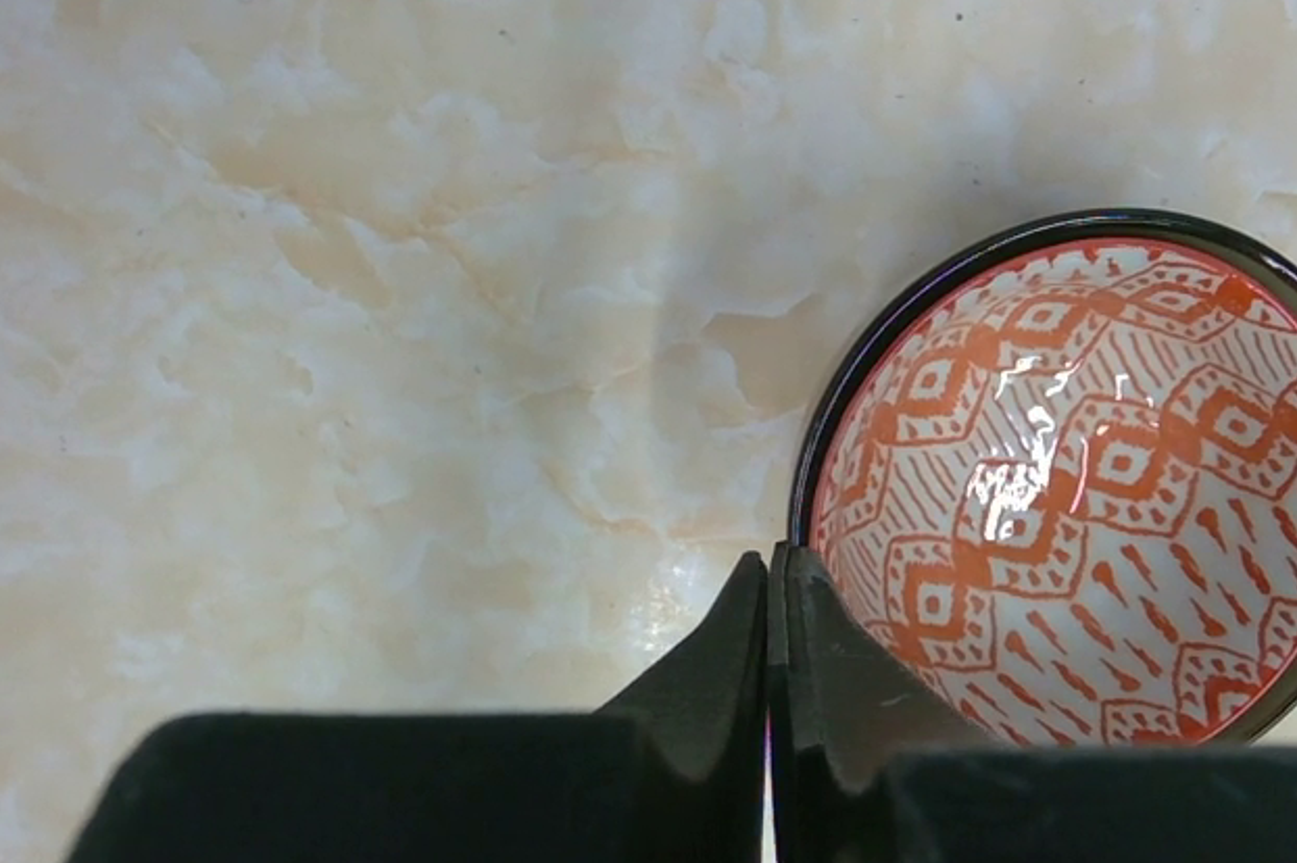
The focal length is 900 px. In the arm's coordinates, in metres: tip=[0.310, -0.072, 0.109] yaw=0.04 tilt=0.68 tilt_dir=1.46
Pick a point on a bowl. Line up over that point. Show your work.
Bowl: pixel (1095, 482)
Going straight down, the gripper lands at: (742, 455)
Gap right in the image ~ 0.075 m
Gap up in the image ~ 0.002 m
Image right, in the arm's axes = (cos(yaw), sin(yaw)) = (cos(0.04), sin(0.04)) = (0.999, 0.040)
Image up, in the arm's axes = (-sin(yaw), cos(yaw)) = (-0.040, 0.999)
Move = gap right * image right + gap up * image up = 0.075 * (0.999, 0.040) + 0.002 * (-0.040, 0.999) = (0.075, 0.005) m
Target = tip + move = (0.310, -0.072) + (0.075, 0.005) = (0.385, -0.067) m
Length of the move = sqrt(0.075**2 + 0.005**2) = 0.075 m
Lined up before moving (within 0.02 m)? 0.075 >= 0.02, so no
